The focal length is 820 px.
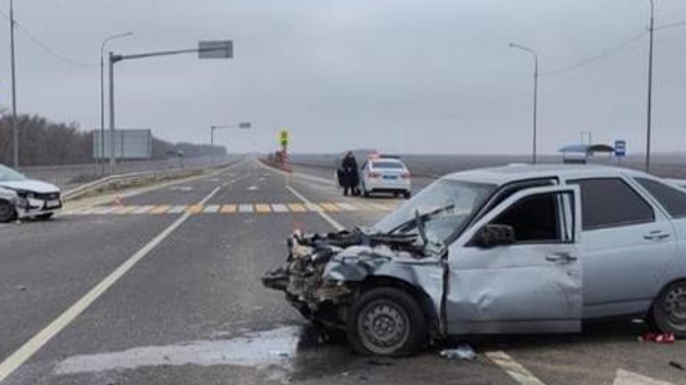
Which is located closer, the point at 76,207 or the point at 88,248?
the point at 88,248

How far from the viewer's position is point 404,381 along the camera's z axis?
613 centimetres

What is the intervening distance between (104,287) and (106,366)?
13.6 ft

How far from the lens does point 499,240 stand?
6.76 meters

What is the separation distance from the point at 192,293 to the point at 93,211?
660 inches

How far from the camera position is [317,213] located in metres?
24.2

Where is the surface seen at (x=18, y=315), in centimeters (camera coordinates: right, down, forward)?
(-344, 131, 867)

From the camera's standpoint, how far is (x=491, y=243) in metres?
6.76

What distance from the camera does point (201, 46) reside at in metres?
34.4

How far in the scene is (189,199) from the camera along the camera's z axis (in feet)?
107

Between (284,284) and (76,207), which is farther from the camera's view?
(76,207)

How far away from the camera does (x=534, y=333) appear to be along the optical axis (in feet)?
24.3

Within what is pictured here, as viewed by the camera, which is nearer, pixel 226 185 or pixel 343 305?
pixel 343 305

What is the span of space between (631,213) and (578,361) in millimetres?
1545

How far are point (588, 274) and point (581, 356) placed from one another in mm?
685

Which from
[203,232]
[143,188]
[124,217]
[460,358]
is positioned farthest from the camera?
[143,188]

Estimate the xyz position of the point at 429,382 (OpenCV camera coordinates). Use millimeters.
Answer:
(634, 1401, 6085)

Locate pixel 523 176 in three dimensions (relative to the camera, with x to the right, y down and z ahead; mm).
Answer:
(1589, -145, 7292)

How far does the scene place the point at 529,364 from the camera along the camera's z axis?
6.59m

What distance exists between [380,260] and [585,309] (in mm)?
1847

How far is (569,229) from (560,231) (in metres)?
0.08

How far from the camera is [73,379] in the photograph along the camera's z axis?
6.18m

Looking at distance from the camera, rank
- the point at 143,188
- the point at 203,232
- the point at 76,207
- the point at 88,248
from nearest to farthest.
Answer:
the point at 88,248, the point at 203,232, the point at 76,207, the point at 143,188
